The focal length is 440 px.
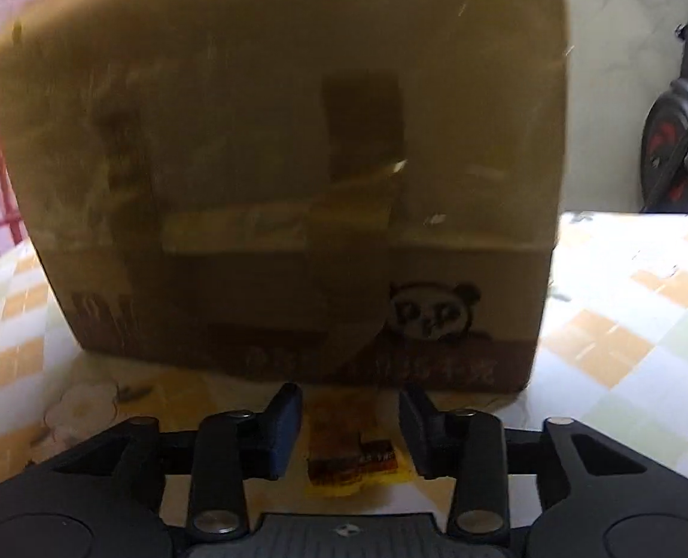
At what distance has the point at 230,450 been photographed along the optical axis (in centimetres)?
7.9

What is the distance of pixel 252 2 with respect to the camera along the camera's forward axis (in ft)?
0.435

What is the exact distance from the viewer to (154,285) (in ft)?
0.714

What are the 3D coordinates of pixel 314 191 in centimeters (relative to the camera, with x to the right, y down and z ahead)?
(-1.1, -3.4, 17.0)

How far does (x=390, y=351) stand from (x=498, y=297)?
0.058 meters

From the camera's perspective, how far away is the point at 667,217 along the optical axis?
35.6 cm

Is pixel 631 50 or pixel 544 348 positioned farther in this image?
pixel 631 50

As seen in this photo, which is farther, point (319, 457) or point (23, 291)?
point (23, 291)

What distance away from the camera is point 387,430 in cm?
19.8

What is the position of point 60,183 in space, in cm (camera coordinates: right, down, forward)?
(-15.1, -5.1, 20.0)

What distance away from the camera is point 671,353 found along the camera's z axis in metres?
0.209

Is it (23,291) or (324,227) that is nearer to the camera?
(324,227)

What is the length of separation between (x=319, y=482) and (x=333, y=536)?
0.406ft

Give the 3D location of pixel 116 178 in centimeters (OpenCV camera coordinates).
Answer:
(-10.7, -4.7, 18.8)

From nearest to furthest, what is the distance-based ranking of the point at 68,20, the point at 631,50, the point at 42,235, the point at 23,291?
the point at 68,20
the point at 42,235
the point at 23,291
the point at 631,50

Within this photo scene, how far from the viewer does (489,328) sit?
189 mm

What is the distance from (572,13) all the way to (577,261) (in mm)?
1348

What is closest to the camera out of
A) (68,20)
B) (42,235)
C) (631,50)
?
(68,20)

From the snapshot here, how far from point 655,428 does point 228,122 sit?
0.238 m

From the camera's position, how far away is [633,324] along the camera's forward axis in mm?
237

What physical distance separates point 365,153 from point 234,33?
67 millimetres

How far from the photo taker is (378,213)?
168 millimetres

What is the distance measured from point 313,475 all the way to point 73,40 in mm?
217
